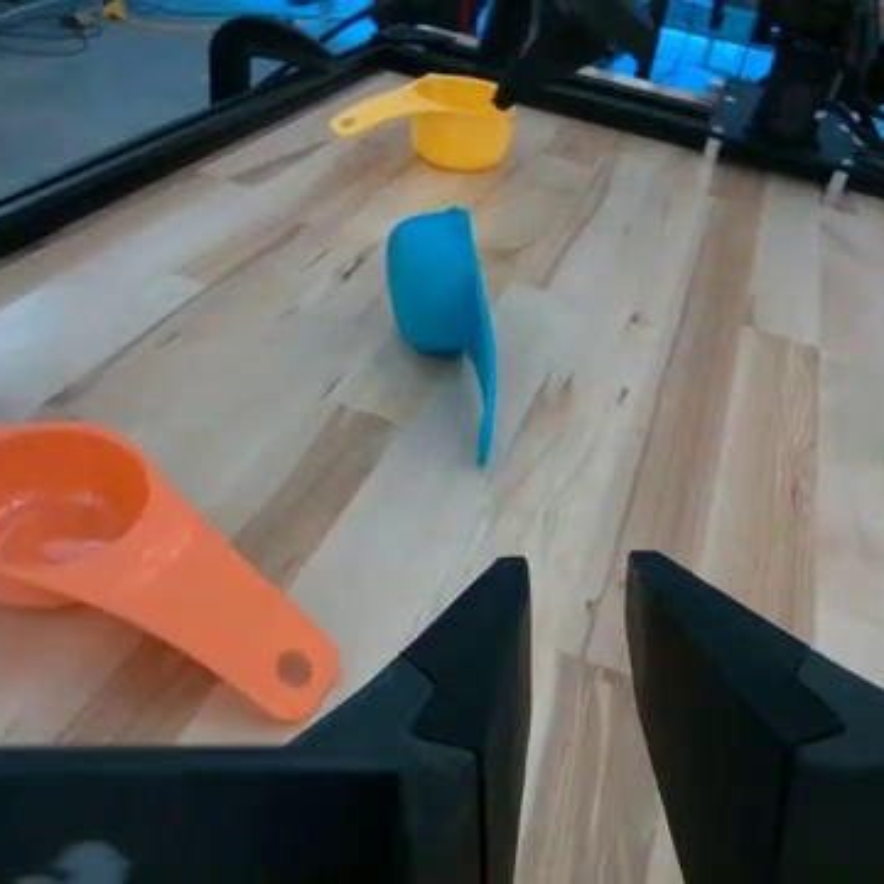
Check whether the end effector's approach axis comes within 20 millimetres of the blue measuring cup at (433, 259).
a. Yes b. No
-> b
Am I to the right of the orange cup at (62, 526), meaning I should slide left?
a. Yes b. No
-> a
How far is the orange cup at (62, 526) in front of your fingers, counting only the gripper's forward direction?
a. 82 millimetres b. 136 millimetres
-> b
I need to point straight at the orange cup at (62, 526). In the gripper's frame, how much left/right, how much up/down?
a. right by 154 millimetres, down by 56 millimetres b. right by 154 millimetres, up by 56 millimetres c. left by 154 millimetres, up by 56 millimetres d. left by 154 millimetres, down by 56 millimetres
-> d
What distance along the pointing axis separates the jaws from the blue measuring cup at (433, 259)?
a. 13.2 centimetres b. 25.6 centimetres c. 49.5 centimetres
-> b
